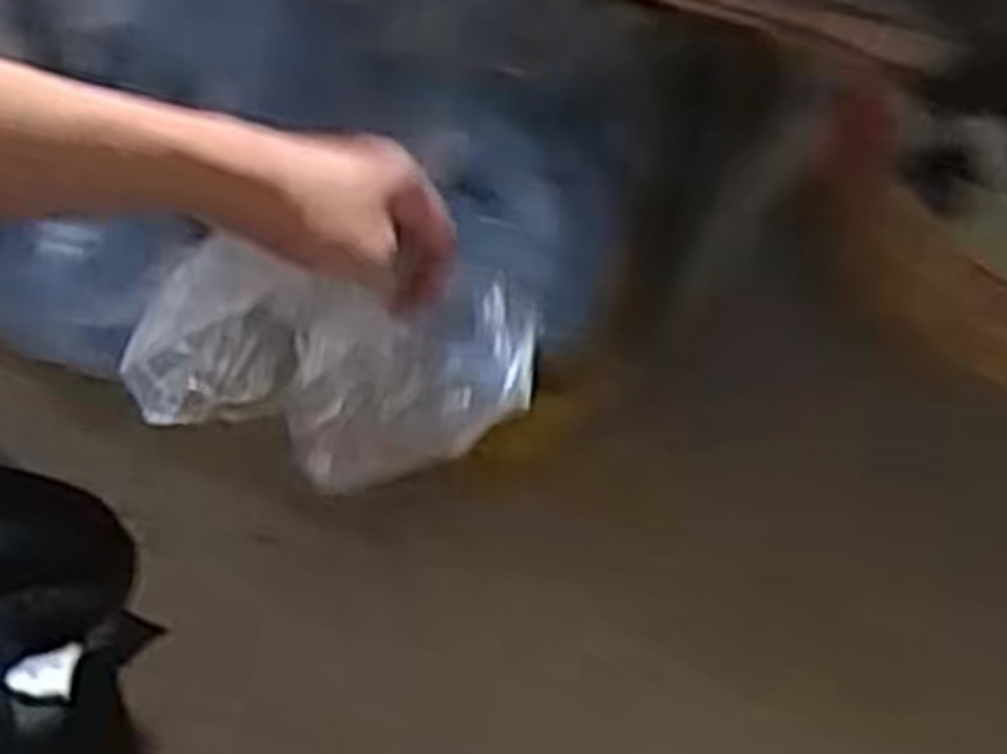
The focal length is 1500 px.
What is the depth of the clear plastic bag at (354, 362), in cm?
74.8
